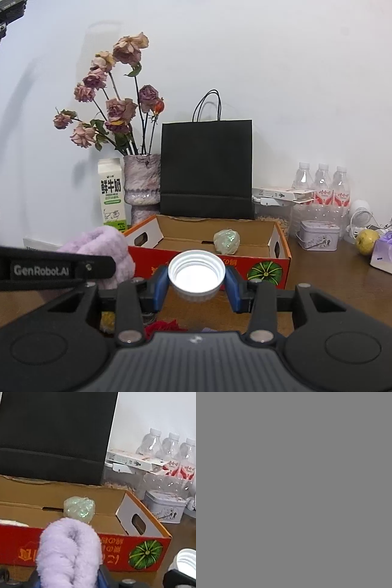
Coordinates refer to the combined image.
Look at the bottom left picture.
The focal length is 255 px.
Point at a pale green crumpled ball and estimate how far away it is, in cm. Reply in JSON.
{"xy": [79, 509], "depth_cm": 50.4}
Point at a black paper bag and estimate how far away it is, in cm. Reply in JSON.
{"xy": [55, 428], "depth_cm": 53.7}
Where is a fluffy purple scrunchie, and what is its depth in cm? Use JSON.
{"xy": [70, 575], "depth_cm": 12.5}
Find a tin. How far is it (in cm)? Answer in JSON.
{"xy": [164, 507], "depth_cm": 61.6}
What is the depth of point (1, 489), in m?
0.547
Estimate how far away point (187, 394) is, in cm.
63.5
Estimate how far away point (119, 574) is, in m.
0.394
